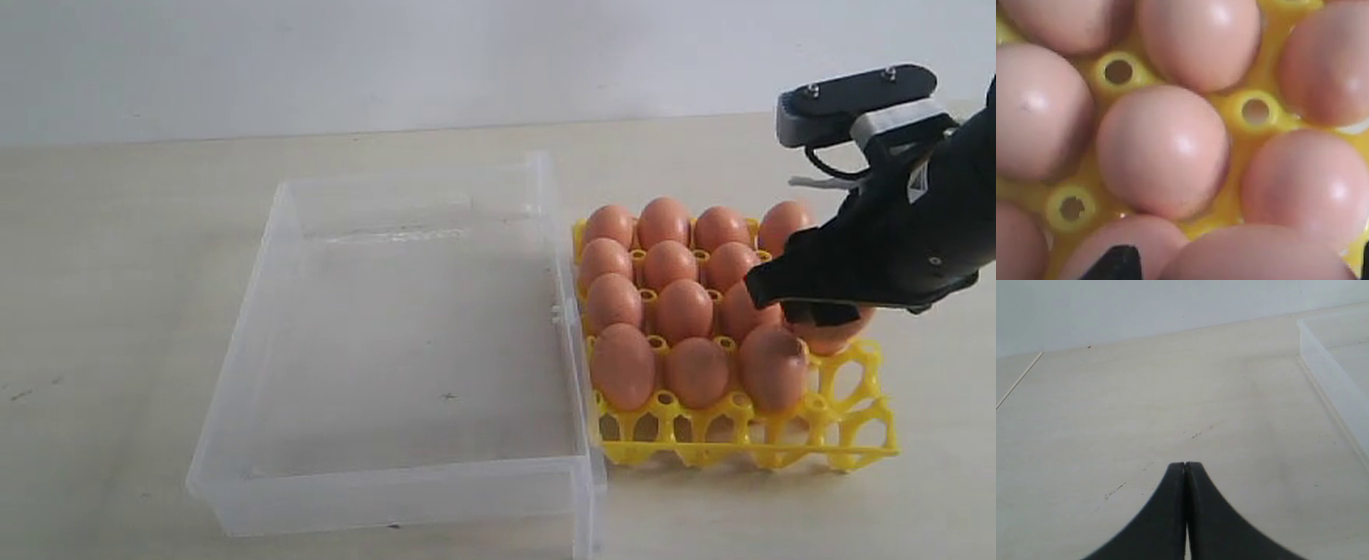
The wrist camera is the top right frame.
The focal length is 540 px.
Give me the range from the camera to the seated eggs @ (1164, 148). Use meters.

I'd estimate 0.159 meters.

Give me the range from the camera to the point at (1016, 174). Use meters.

I'd estimate 0.177 meters.

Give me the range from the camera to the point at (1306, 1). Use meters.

I'd estimate 0.188 meters.

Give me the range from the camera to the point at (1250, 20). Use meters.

I'd estimate 0.178 meters.

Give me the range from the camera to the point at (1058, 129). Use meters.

I'd estimate 0.172 meters.

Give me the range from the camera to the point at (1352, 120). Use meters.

I'd estimate 0.179 meters.

